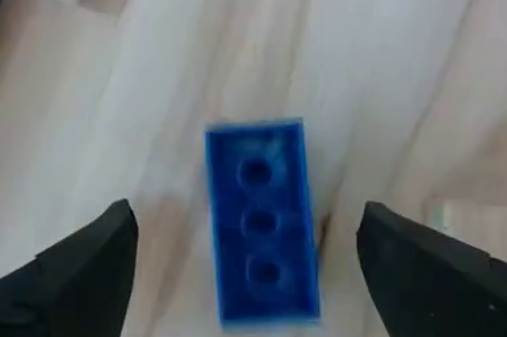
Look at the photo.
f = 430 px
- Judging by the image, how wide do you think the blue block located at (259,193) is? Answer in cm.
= 3
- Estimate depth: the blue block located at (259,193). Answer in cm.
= 13
